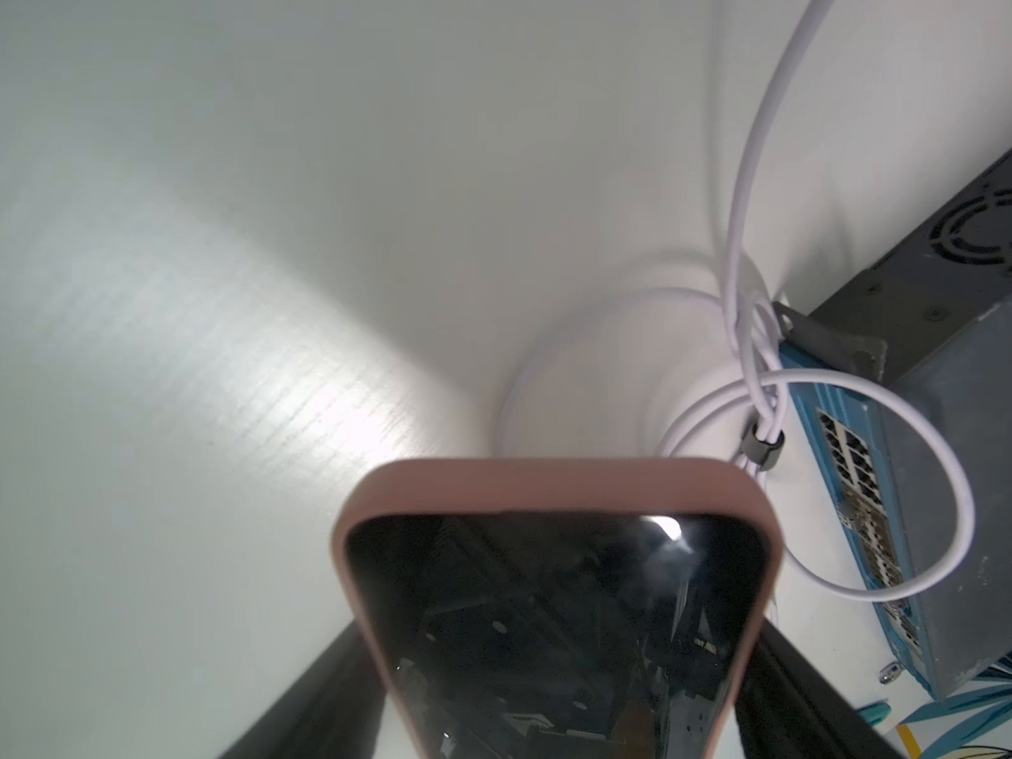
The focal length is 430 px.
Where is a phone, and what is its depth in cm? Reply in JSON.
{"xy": [513, 660], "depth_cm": 8.4}
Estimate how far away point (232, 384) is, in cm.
11.5
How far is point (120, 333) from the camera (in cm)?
10.2
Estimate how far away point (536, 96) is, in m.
0.107
